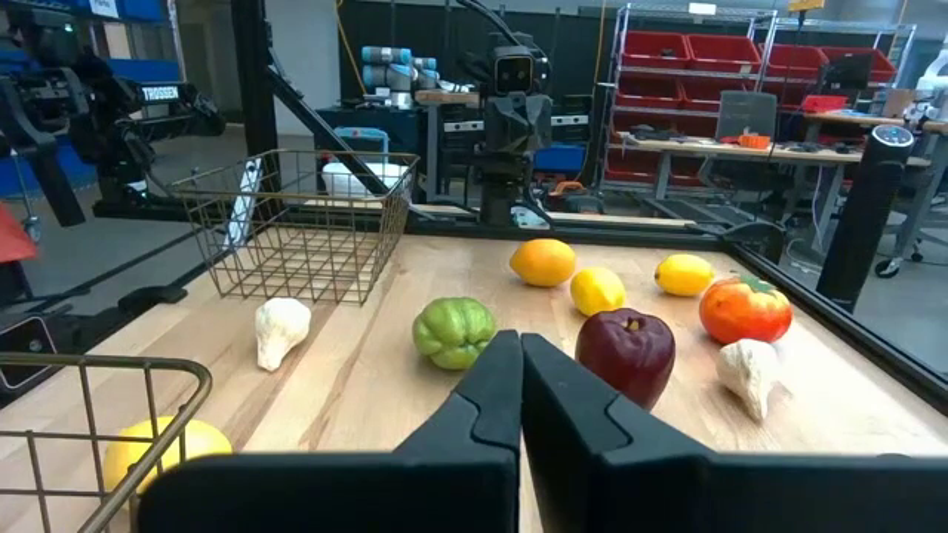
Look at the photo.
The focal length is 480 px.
To line up with the tomato-like orange fruit near (745, 310), the gripper must shift right.
To center on the dark red apple near (627, 339), the arm must translate right.
The remaining forward travel before the fingers are even with the tomato-like orange fruit near (745, 310) is 313 millimeters.
The along-axis distance from the fingertips to the dark red apple near (627, 339) works out to 197 millimeters.
